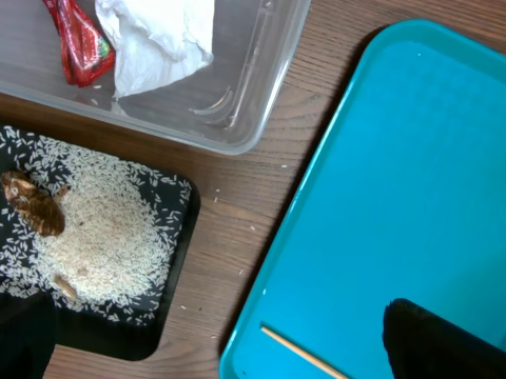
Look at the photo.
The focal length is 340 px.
Say whether the arm needs to shift left or right to align with the red wrapper at pixel (x=89, y=56). Reply in plain English.
From what I can see, left.

how much do we translate the arm in the plane at right angles to the fingers to target the white napkin at pixel (x=156, y=30)
No need to be exact. Reply in plain English.
Shift it 2 in left and 3 in up.

Would the white napkin at pixel (x=156, y=30) remain out ahead of the end effector after it moves 3.6 in forward? True or false?
True

Would the hand remain short of the brown scrap at pixel (x=37, y=208) following a 3.5 in forward move along its axis? True or false?
True

